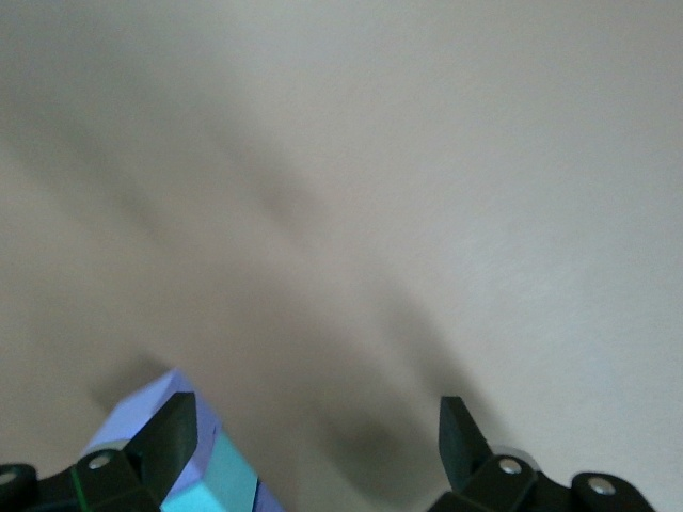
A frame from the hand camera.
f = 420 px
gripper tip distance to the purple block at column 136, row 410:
206 millimetres
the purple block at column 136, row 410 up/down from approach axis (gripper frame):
down 60 millimetres
